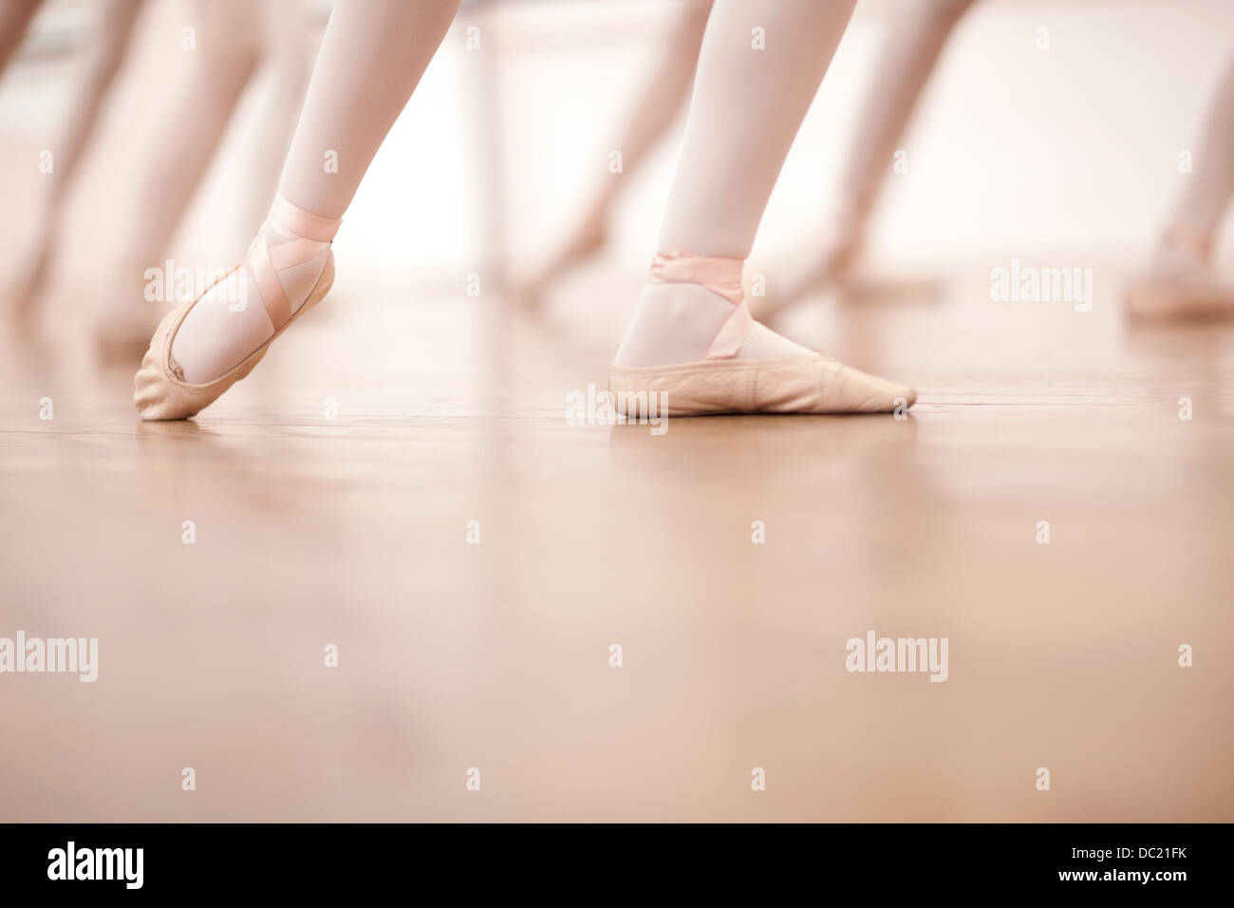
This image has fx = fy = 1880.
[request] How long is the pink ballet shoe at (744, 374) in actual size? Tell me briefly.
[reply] Around 0.2m, longest side.
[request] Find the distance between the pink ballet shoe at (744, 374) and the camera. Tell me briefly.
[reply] 1.3m from the camera.
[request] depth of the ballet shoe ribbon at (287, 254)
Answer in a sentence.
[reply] It's roughly 1.3m from the lens.
